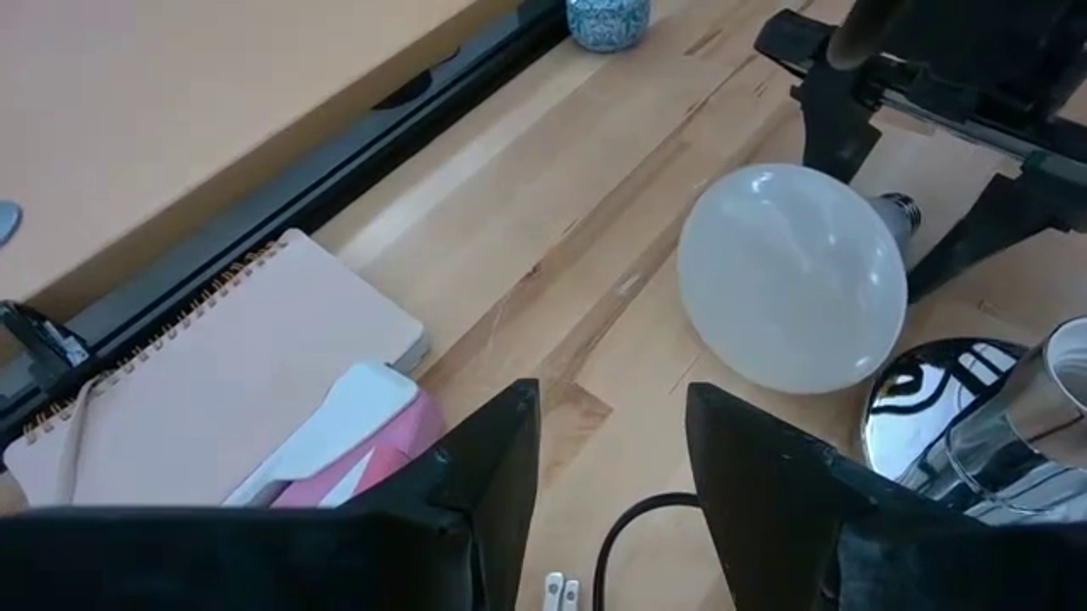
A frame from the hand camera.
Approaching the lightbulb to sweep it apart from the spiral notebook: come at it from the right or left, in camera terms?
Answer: left
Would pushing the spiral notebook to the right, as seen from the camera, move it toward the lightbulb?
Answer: yes
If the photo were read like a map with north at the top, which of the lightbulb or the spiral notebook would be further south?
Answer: the spiral notebook
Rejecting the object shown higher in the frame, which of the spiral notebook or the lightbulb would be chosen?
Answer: the spiral notebook
